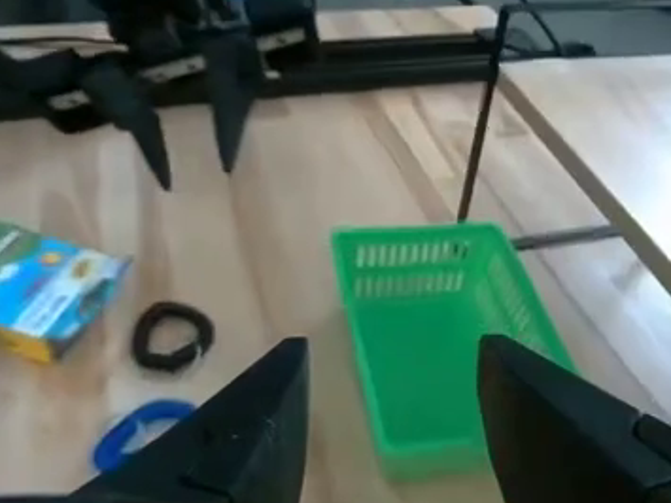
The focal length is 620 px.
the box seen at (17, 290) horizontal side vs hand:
left
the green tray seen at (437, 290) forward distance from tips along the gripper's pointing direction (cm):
29.2
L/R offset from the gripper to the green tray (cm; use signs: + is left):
-5.0
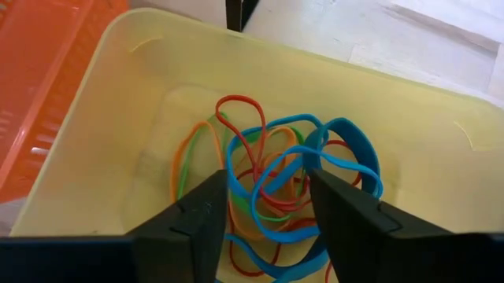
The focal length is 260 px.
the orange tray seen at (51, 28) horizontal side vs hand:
left
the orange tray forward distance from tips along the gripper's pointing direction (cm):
10.4
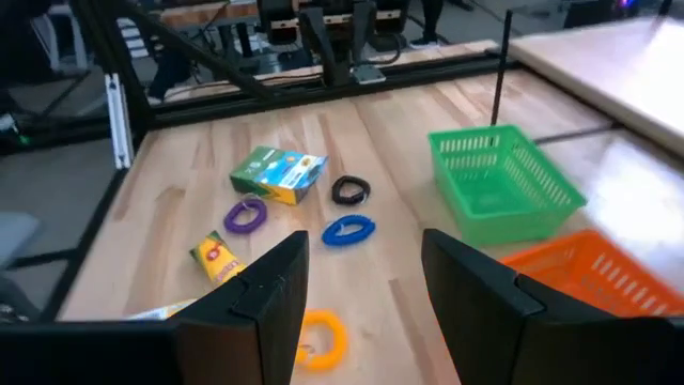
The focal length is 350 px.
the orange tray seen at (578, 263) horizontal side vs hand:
right
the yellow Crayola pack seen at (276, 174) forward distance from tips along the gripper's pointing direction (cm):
32.3
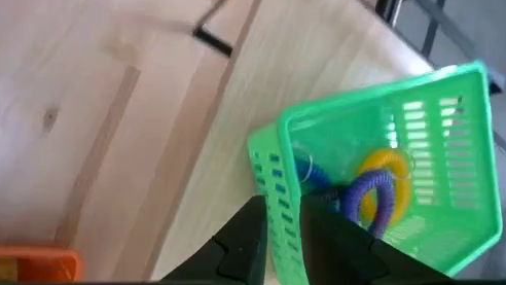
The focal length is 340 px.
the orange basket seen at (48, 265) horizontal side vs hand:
left
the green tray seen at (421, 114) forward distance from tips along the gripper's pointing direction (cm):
12.8
